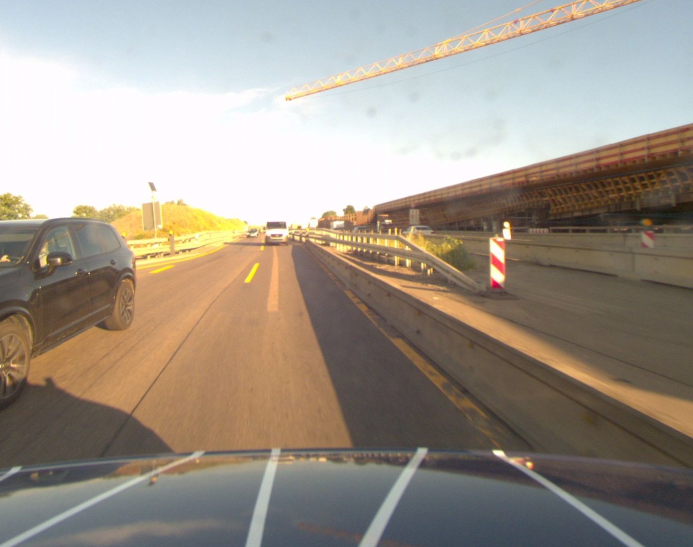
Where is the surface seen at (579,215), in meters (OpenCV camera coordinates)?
(16.99, -4.57, 35.71)

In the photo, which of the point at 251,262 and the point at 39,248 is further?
the point at 251,262

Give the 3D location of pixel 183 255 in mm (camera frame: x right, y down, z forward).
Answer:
(-10007, -1081, 25023)

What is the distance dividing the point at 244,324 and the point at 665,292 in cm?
927

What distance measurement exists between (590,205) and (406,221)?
35714 millimetres

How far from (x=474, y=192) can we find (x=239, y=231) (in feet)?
143

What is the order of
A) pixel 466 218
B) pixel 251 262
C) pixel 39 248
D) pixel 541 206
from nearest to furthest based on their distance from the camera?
pixel 39 248
pixel 251 262
pixel 541 206
pixel 466 218

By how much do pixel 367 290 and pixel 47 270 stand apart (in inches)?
211

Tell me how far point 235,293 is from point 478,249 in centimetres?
1453

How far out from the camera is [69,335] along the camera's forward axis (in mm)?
4638

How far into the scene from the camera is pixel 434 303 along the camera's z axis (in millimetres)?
9744

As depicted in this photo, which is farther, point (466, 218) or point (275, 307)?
point (466, 218)

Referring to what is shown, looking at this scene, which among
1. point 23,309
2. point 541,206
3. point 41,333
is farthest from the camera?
point 541,206

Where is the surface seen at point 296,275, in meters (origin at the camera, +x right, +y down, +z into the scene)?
(-1.82, 0.04, 14.67)

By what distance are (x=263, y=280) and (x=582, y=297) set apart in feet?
26.9

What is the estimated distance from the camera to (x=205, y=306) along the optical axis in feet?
29.8

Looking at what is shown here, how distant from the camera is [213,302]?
31.5 ft

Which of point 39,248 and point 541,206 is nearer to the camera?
point 39,248

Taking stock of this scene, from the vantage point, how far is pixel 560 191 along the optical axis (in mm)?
36251

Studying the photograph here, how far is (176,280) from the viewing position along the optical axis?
13.7 meters

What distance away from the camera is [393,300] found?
22.2 ft

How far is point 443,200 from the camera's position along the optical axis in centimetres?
5235

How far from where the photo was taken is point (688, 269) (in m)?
10.4
